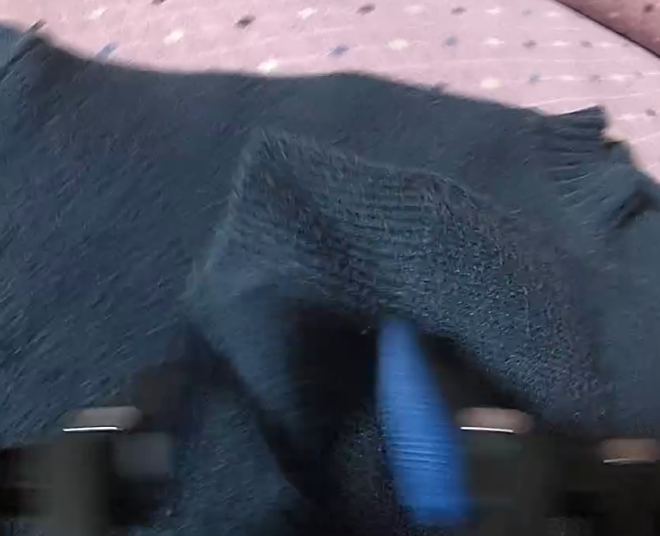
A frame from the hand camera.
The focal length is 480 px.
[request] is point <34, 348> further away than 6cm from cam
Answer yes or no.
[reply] Yes.
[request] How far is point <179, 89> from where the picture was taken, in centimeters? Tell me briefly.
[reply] The camera sees point <179, 89> at a depth of 18.3cm.
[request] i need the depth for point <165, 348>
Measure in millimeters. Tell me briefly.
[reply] The range from the camera to point <165, 348> is 129mm.
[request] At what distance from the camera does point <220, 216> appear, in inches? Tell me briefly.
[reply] Point <220, 216> has a depth from the camera of 6.0in.
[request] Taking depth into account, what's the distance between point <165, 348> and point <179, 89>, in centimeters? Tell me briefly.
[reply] distance from point <165, 348> to point <179, 89> is roughly 11.2cm
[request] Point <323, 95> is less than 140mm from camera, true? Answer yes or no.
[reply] No.
